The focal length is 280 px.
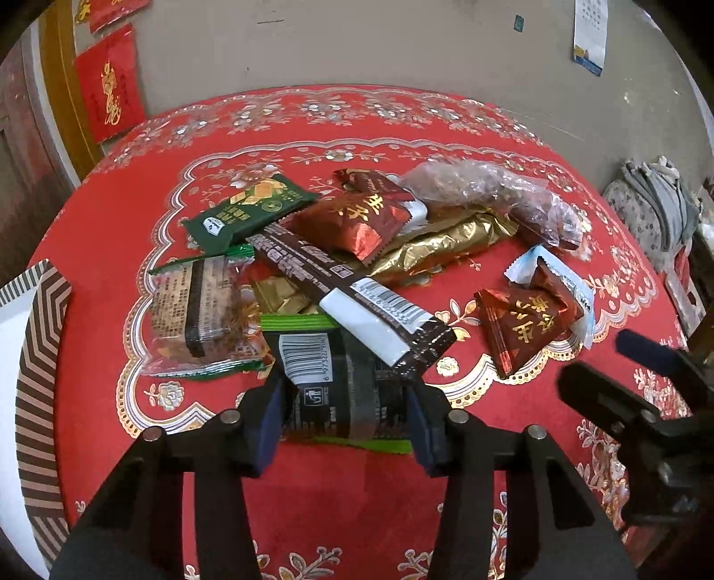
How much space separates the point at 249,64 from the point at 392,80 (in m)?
0.31

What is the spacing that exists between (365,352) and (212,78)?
2.012ft

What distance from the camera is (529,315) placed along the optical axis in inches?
4.95

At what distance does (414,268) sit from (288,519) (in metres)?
0.14

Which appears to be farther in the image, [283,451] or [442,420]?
[283,451]

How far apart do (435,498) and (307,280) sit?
0.12 meters

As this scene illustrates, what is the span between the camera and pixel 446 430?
7.2 cm

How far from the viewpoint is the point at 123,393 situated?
0.11 m

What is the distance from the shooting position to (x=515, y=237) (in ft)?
0.66

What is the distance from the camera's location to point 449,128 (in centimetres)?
33.7

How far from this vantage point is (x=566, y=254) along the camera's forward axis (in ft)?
0.64

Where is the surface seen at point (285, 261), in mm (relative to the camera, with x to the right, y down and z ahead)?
(-29, -16, 136)

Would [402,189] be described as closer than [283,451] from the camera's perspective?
No

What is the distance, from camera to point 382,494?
0.322 ft

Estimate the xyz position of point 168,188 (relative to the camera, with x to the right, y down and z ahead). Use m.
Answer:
(-0.174, -0.103, 0.219)

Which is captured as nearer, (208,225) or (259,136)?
(208,225)

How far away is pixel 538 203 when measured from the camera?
176 mm

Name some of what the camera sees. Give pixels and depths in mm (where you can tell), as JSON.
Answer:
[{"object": "tablecloth", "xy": [112, 250], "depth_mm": 172}, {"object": "box", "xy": [36, 357]}, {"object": "long bar", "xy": [348, 295], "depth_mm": 107}]
